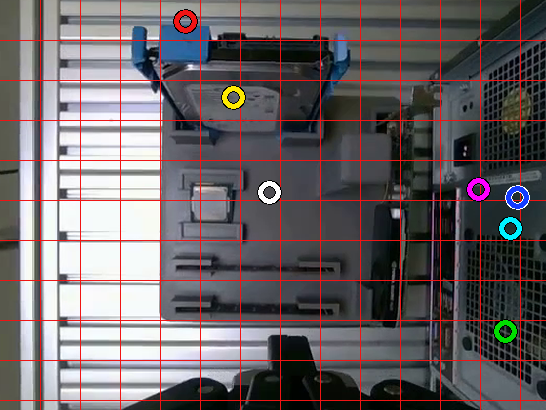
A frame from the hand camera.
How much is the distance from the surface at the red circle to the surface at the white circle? 176 millimetres.
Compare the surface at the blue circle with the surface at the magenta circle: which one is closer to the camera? The surface at the blue circle.
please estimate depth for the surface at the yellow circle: 274 millimetres.
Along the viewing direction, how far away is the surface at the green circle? 267 millimetres.
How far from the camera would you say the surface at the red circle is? 383 millimetres.
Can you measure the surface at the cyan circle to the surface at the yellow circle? 198 millimetres.
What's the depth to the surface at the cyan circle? 265 millimetres.
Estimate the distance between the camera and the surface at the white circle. 373 millimetres.
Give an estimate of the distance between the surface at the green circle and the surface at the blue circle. 87 millimetres.
